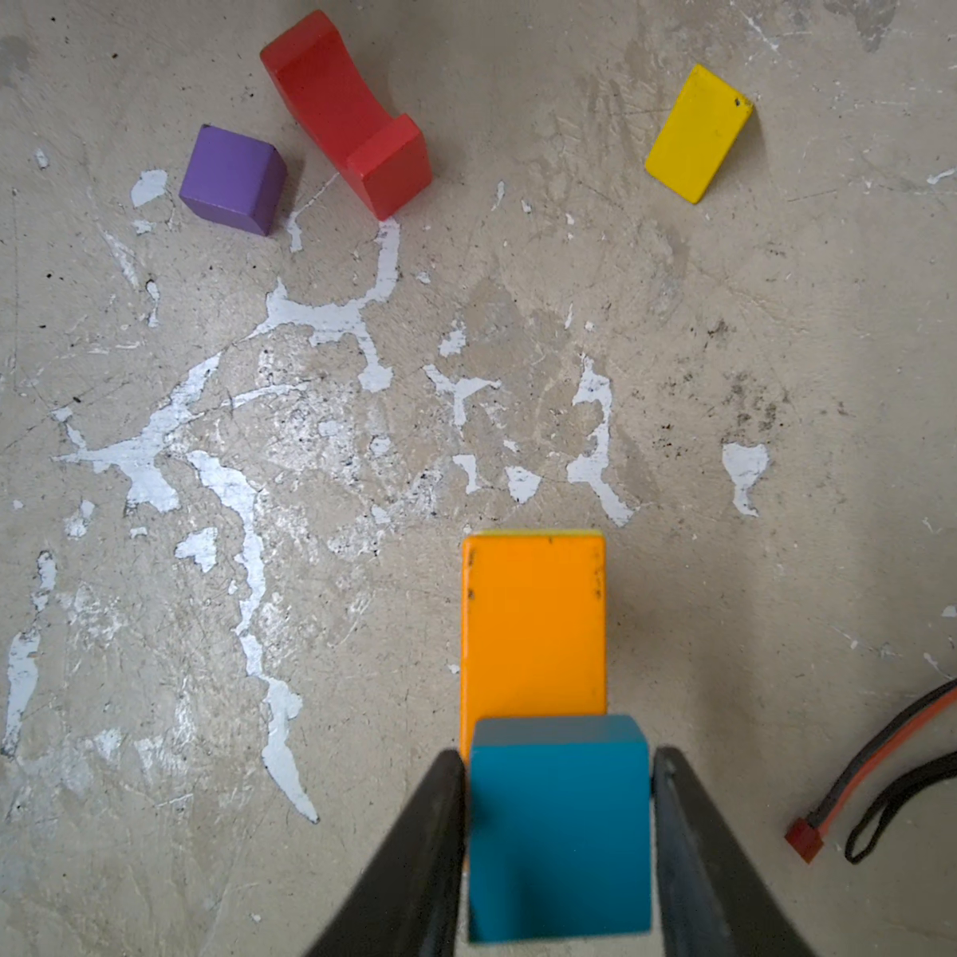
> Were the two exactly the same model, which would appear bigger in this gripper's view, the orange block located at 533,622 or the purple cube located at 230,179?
The orange block.
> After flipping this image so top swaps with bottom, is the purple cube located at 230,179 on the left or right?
Left.
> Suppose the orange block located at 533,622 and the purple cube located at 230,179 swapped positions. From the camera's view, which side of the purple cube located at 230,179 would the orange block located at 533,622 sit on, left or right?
Left.
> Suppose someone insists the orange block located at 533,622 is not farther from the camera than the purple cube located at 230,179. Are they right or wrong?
Right.
